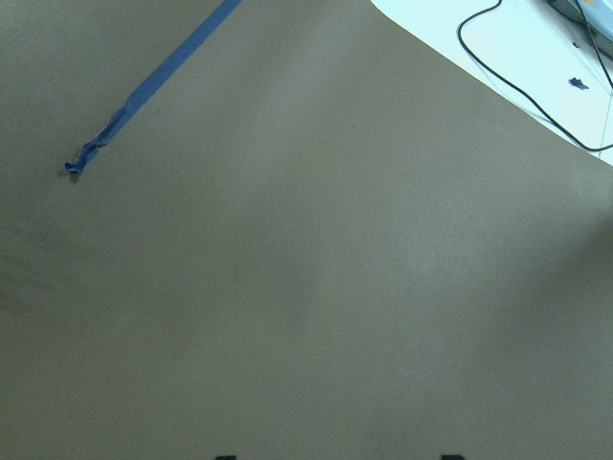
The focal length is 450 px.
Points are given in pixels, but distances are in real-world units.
The distance from the spot at pixel (465, 386) to the spot at pixel (66, 403) is 21.8 centimeters.
A string stretched from the spot at pixel (263, 431) to the spot at pixel (577, 273) would measure 25.6 centimeters.
In this photo, of the spot at pixel (263, 431) and the spot at pixel (577, 273), the one closer to the camera is the spot at pixel (263, 431).
The camera is separated from the spot at pixel (391, 311) by 27.2 centimeters.
